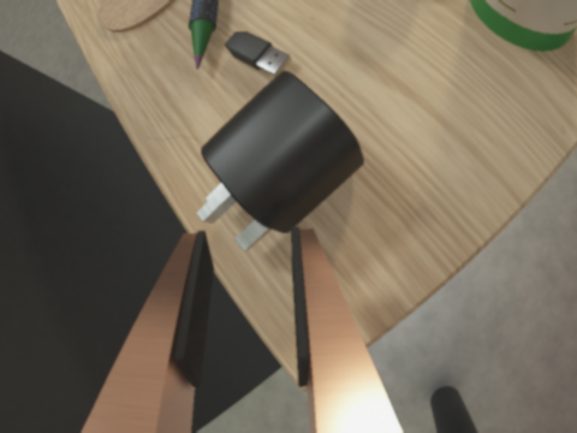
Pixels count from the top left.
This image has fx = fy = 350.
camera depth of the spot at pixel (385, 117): 14.2 cm
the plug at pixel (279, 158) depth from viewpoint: 10.6 cm
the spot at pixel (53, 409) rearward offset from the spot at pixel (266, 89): 21.3 cm
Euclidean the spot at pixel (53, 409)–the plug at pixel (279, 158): 44.3 cm
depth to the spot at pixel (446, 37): 13.8 cm
